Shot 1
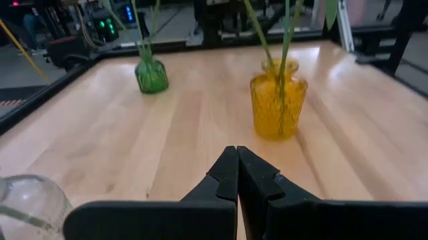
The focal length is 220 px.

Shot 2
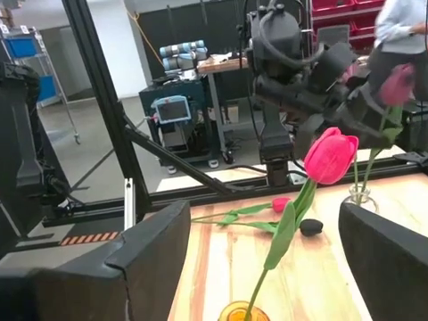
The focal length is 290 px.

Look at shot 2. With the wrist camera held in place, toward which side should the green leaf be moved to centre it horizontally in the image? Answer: left
